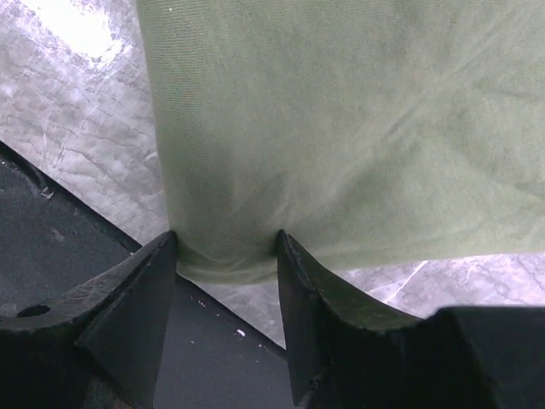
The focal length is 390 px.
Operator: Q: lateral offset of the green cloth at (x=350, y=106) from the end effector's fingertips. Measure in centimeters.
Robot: Right 4.4 cm.
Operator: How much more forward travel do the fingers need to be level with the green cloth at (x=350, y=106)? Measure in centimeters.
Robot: 2.8 cm.
